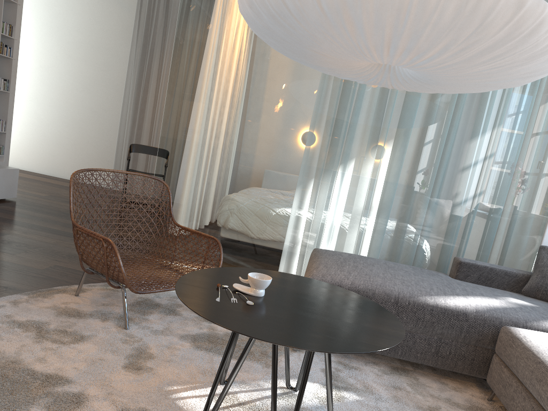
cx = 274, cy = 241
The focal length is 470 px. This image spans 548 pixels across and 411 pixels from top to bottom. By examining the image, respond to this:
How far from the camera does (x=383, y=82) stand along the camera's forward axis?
7.94 feet

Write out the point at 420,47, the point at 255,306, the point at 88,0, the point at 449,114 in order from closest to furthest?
1. the point at 255,306
2. the point at 420,47
3. the point at 449,114
4. the point at 88,0

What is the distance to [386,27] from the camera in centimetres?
166

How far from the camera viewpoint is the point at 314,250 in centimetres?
327

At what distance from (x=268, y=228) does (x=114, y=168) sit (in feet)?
13.1

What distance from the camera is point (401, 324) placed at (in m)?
1.74

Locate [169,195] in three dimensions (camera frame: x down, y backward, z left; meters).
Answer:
(-0.29, -3.00, 0.66)

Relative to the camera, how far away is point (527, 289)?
9.54 feet

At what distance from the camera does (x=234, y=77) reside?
3.43 m

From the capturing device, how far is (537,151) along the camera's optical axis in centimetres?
325

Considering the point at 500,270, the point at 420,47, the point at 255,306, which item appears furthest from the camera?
the point at 500,270

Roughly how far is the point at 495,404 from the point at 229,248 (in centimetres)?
209

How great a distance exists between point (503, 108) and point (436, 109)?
441 millimetres

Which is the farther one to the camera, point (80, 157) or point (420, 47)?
point (80, 157)

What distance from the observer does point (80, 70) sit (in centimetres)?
693

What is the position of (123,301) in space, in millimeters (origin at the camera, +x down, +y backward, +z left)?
(299, -2360, 749)

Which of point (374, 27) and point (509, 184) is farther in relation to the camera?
point (509, 184)

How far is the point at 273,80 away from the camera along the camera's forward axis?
340cm

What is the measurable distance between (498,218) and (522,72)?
5.40ft

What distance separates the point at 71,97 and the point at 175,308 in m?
5.50

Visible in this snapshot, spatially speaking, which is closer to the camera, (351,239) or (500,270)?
(500,270)

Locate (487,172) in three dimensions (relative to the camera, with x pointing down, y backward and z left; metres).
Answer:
(-0.48, -3.31, -1.49)

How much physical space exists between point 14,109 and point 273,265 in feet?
18.7
